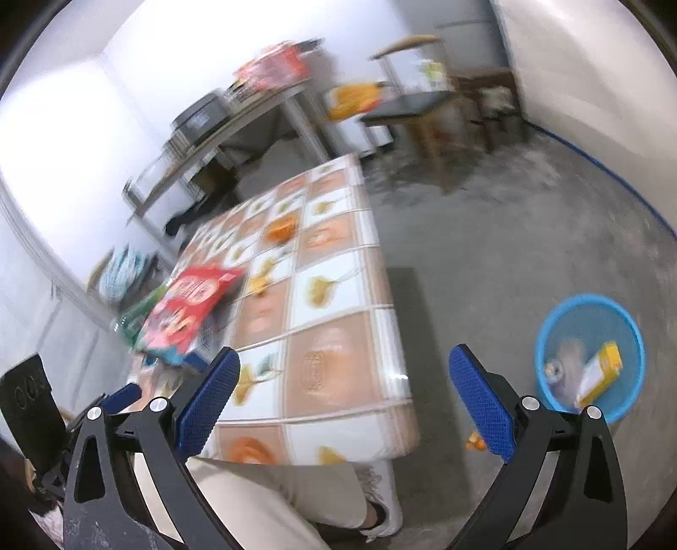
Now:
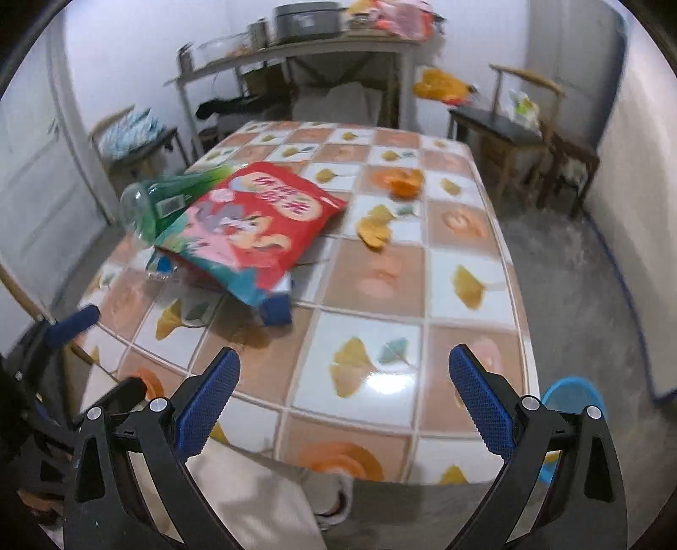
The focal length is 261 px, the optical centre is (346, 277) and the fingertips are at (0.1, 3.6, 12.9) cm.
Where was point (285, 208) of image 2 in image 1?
[194, 297]
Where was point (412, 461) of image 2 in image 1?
[287, 444]
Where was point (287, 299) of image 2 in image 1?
[197, 355]
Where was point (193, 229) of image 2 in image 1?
[147, 334]
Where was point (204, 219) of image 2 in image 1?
[152, 325]
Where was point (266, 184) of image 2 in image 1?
[185, 286]
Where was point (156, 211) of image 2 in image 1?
[128, 332]
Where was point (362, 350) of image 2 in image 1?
[247, 371]
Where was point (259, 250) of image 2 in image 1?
[178, 331]
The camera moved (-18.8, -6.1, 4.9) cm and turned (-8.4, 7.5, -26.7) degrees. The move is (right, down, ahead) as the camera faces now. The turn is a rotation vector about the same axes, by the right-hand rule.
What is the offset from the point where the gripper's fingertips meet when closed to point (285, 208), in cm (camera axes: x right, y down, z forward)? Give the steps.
Same point in image 1: (194, 297)
Lens distortion: too large to triangulate
Estimated depth ≈ 25.4 cm
Right of the camera ≈ -6.2 cm
Down from the camera ≈ -7.1 cm
Offset = (right, down, depth) − fingertips = (-6.2, -7.1, 25.4) − (0.1, 3.6, 12.9) = (-6.3, -10.7, 12.5) cm
Between the fingers? no
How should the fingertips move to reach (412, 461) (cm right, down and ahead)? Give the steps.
Same point in image 1: (287, 444)
Lens distortion: too large to triangulate
Estimated depth ≈ 15.2 cm
Right of the camera ≈ 4.9 cm
Down from the camera ≈ 13.6 cm
Offset = (right, down, depth) − fingertips = (4.9, 13.6, 15.2) − (0.1, 3.6, 12.9) = (4.8, 10.0, 2.3) cm
Between the fingers? no
